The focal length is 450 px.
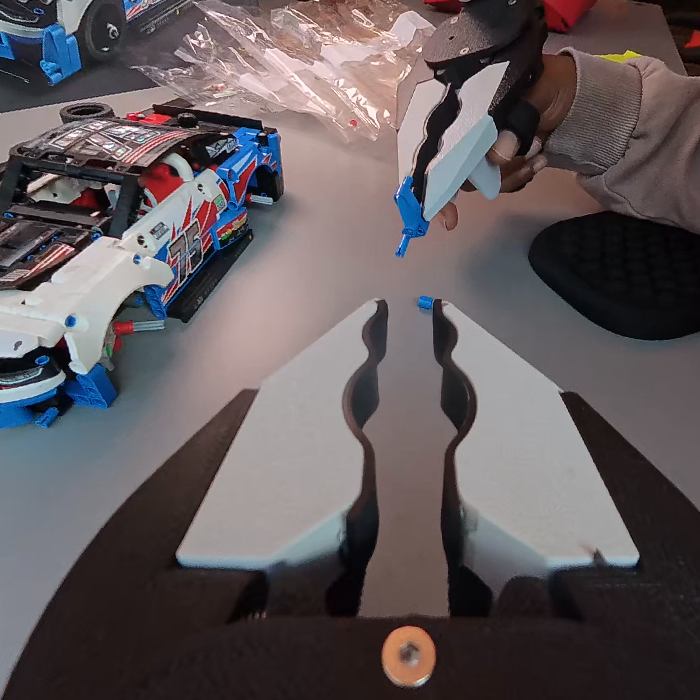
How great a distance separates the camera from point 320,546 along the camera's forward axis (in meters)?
0.068

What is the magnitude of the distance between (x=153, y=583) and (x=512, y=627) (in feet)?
0.155

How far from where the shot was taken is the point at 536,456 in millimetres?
76

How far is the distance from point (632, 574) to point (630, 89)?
0.341 metres

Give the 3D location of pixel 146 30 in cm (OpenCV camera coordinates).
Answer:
(-21.8, -35.5, 53.8)

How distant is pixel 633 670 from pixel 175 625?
54mm

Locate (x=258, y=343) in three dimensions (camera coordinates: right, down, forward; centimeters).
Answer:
(-4.8, -0.4, 26.3)

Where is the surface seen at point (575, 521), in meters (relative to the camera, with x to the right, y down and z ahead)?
(0.035, 0.026, 0.065)

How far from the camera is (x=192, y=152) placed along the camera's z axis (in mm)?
301

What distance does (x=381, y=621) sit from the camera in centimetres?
5.2

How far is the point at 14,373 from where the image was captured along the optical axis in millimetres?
204

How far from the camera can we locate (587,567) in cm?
5.9

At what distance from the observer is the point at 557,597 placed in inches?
2.32

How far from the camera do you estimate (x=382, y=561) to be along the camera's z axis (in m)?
0.175

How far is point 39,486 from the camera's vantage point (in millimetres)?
205
